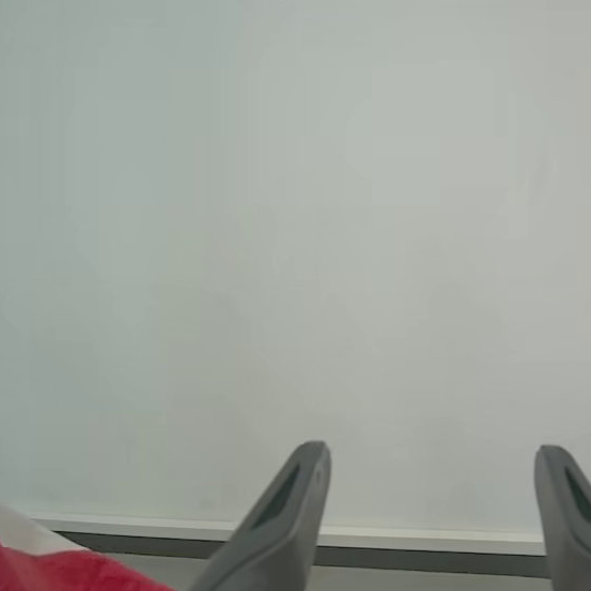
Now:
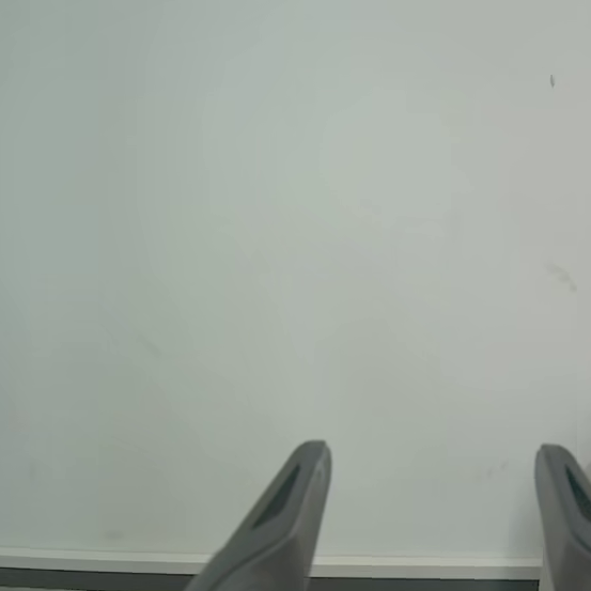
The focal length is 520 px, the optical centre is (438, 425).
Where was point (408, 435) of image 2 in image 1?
[489, 407]
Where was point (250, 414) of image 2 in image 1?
[330, 386]
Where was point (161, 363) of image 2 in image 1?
[244, 336]
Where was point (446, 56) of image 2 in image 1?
out of view
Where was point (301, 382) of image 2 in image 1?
[381, 353]
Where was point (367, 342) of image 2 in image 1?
[448, 310]
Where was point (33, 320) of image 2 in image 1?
[122, 295]
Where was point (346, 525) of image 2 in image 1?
[424, 498]
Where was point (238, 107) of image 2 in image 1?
[319, 65]
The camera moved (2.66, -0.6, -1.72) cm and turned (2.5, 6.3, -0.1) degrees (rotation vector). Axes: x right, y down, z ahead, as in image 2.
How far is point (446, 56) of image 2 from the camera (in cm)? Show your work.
In image 1: out of view, so can't triangulate
Depth ≈ 41.6 cm
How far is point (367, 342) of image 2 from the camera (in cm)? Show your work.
In image 1: (448, 310)
Lens distortion: small
Corrected for the turn = (448, 310) rotated by (-2.5, -6.3, 0.1) degrees = (391, 333)
Parallax in x = 391 - 367 = 24 px
Pixels from centre = 391 - 438 = -47 px
Depth = (focal length * move right - pixels from centre * move ahead) / parallax = (520 * 2.66 - (-47) * (-1.72)) / 24 = (1383.2 - 80.84) / 24 = 1302.36 / 24 = 54.3 cm
